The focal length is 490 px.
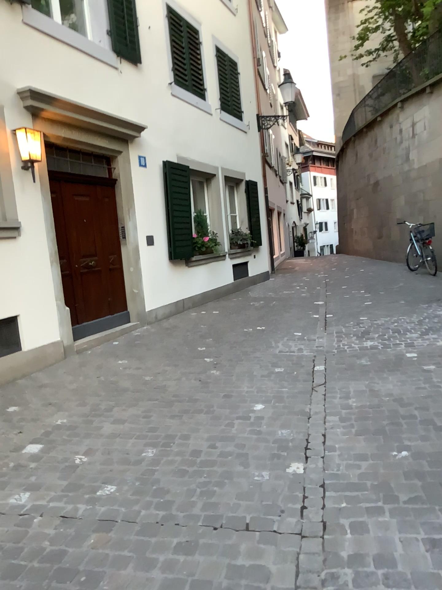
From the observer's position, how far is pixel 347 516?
2.20 meters

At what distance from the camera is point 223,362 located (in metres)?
4.82

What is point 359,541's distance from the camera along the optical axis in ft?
6.64

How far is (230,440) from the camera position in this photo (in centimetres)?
308

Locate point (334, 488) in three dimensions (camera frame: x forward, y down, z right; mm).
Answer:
(2439, 997, 568)

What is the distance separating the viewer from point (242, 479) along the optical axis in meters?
2.60

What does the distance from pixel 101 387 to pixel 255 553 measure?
2495 mm

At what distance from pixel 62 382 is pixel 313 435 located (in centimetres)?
240

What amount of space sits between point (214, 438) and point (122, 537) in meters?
1.05

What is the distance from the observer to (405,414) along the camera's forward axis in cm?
319

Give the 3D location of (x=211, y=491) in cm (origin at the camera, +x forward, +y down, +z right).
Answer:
(249, 103, -4)

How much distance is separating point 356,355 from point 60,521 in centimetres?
316

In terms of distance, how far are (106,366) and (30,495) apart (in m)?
2.29

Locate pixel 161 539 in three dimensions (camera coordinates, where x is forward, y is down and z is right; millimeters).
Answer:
(2129, 1091, -256)

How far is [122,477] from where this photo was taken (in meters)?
2.69

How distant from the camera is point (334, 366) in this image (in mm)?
4410

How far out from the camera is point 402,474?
2484 mm
